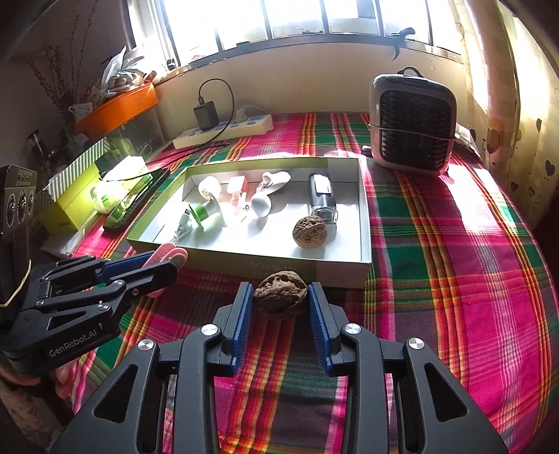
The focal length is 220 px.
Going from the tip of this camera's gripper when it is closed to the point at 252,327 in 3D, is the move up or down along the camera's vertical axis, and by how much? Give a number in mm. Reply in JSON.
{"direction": "down", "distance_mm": 35}

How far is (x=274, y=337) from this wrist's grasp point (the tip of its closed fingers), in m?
0.04

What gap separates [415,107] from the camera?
0.592 feet

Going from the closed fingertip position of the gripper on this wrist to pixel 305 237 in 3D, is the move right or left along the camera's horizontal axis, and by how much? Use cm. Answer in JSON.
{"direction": "right", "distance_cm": 2.2}

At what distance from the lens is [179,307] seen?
0.569 ft

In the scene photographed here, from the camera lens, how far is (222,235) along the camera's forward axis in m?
0.23

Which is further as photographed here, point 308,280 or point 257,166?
point 257,166

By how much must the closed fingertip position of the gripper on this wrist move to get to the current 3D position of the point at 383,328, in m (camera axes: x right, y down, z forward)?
(0.076, 0.033, 0.003)

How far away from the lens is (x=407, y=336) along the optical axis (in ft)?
0.40

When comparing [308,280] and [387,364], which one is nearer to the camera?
[387,364]

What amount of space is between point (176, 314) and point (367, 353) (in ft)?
0.54

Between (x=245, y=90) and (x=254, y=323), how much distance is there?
560mm

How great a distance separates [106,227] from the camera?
0.940ft

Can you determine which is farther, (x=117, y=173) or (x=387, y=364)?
(x=117, y=173)

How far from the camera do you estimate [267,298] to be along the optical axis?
0.11 meters

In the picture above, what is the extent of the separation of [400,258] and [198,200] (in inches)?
10.03

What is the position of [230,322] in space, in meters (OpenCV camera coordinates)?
(-0.020, 0.037, 0.084)

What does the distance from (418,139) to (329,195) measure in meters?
0.15

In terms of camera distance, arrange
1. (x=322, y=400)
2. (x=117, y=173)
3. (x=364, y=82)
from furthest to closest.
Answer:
(x=364, y=82)
(x=117, y=173)
(x=322, y=400)

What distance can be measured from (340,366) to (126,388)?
0.08 meters

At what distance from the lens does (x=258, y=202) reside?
220 millimetres

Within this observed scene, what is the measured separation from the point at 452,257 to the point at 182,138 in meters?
0.58

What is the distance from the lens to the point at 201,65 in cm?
43.6

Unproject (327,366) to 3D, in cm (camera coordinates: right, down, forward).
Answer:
(1.8, 4.8, 6.6)

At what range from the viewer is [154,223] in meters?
0.24

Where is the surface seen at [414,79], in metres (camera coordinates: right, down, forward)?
(0.162, -0.182, 0.165)

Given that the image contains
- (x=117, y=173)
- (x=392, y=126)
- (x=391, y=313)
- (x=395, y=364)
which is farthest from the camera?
(x=117, y=173)
